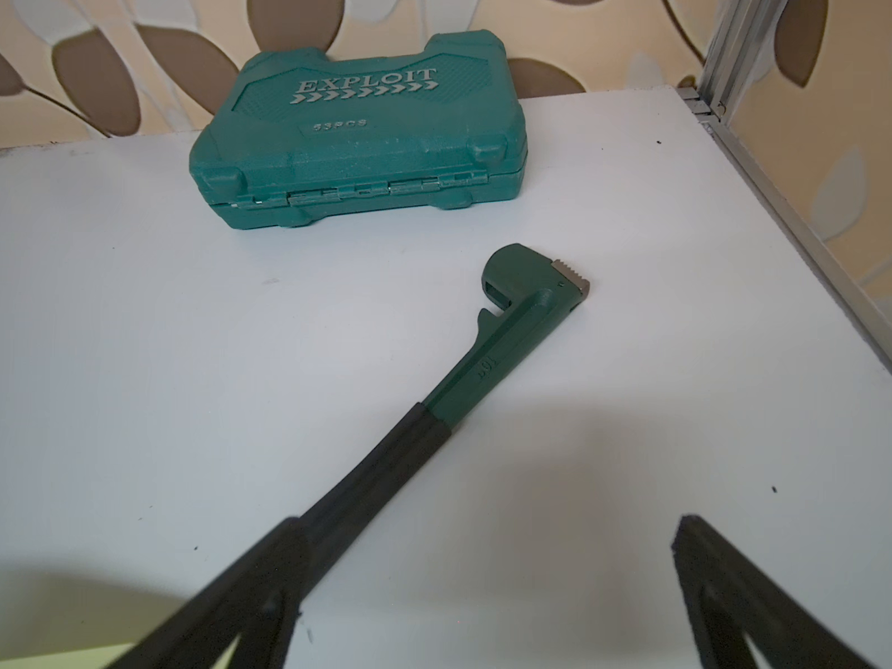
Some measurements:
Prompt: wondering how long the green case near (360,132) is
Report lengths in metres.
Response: 0.249 meters.

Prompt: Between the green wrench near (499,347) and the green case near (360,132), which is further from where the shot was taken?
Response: The green case.

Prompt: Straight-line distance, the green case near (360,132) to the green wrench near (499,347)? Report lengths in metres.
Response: 0.182 meters.

